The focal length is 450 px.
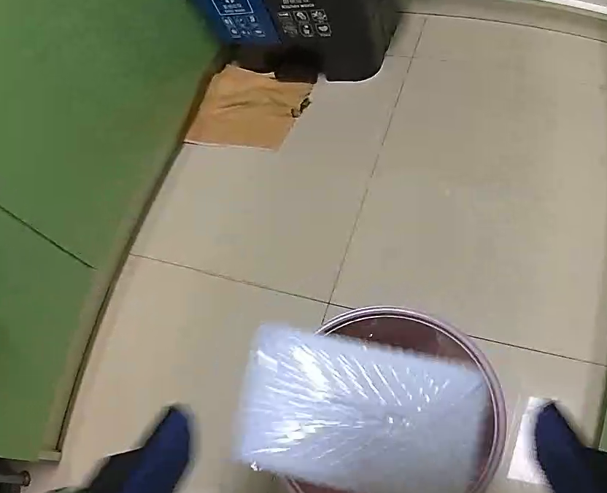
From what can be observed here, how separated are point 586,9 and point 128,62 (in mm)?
977

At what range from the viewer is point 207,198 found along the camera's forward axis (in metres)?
0.916

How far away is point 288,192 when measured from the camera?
85.6 centimetres

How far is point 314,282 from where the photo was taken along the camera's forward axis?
75.8 cm

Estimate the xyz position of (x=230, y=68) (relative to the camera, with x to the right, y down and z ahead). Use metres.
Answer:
(-0.188, -0.441, 1.048)

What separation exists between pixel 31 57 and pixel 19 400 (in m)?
0.587

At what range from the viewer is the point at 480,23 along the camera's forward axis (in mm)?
925

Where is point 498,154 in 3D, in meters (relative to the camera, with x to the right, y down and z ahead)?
(0.352, -0.176, 0.758)

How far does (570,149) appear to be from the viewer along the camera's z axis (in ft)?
2.353

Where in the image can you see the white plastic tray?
(359,411)

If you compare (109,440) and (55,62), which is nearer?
(55,62)

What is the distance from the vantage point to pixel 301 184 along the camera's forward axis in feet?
2.805

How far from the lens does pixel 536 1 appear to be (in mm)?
813

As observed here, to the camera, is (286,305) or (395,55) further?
(395,55)

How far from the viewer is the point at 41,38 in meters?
0.591

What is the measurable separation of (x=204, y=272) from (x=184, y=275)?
47 mm

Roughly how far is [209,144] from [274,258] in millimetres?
350
